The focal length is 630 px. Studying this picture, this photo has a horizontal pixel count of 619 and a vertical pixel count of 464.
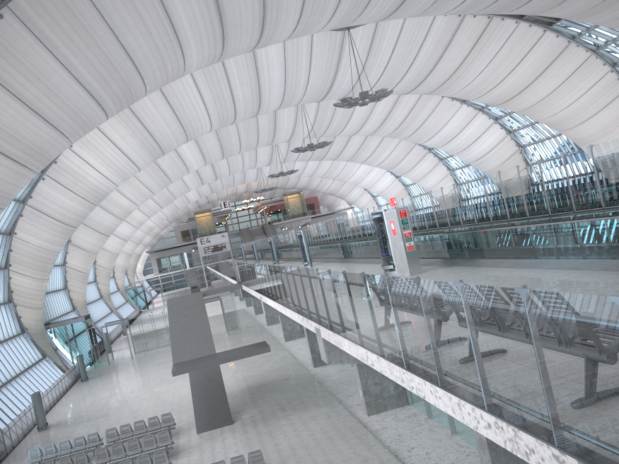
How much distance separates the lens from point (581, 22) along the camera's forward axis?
42.6 meters

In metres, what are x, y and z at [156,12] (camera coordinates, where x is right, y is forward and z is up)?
(-5.91, 24.38, 8.50)

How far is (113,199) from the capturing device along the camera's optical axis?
5977cm

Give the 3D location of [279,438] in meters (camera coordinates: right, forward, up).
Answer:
(-1.04, 21.48, -7.08)

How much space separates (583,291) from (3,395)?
32.3 m

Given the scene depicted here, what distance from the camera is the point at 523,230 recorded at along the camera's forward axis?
13.0m

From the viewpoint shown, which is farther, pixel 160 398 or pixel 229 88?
pixel 229 88

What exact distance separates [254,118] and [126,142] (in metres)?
20.2

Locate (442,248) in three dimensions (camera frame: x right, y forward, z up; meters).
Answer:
(3.69, 17.34, -0.46)

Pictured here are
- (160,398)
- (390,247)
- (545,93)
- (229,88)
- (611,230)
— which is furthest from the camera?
(545,93)

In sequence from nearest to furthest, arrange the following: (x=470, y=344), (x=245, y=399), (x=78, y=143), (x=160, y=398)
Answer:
(x=470, y=344) < (x=245, y=399) < (x=160, y=398) < (x=78, y=143)

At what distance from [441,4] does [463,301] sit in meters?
31.2

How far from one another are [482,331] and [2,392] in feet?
113

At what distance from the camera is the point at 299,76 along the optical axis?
4456 cm

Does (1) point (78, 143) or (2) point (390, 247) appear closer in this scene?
(2) point (390, 247)

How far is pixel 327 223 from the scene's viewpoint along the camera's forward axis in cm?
3770

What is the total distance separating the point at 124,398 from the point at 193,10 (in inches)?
821

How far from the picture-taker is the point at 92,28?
76.6ft

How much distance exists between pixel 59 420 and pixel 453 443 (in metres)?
22.7

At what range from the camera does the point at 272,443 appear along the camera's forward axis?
69.6ft

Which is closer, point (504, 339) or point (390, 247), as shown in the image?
point (504, 339)

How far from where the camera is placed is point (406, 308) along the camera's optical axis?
6392 millimetres

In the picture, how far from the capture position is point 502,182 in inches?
645
